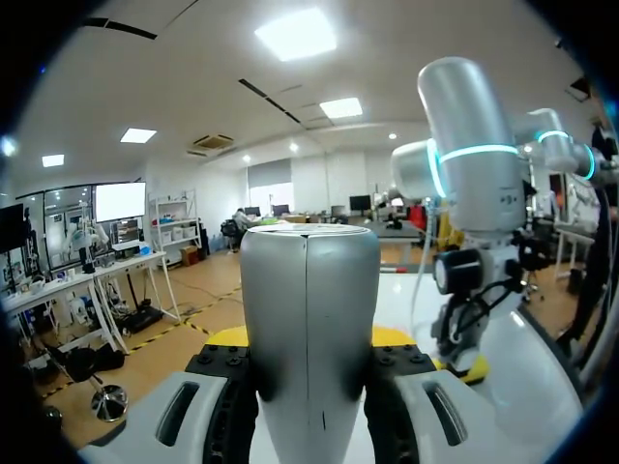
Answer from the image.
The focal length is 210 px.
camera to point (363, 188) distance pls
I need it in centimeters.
Point (363, 188) sits 466 cm from the camera.
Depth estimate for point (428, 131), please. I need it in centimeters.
Measured from the camera, point (428, 131) is 336 cm away.
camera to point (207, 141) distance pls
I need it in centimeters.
Point (207, 141) has a depth from the camera of 344 cm.
